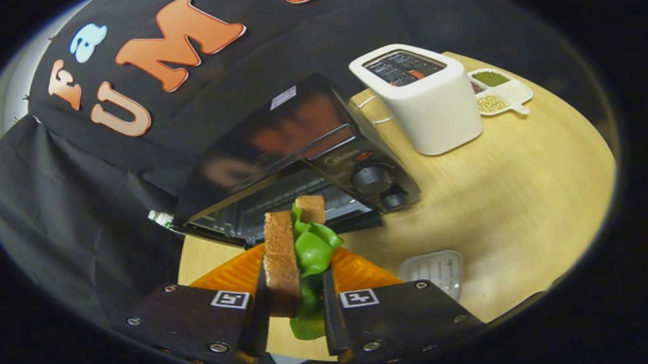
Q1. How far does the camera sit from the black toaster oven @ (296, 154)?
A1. Approx. 20 cm.

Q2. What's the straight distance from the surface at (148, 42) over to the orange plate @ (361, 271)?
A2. Approx. 85 cm.

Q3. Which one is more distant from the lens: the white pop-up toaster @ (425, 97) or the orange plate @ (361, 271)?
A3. The white pop-up toaster.

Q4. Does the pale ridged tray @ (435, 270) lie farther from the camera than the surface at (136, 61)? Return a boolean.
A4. False

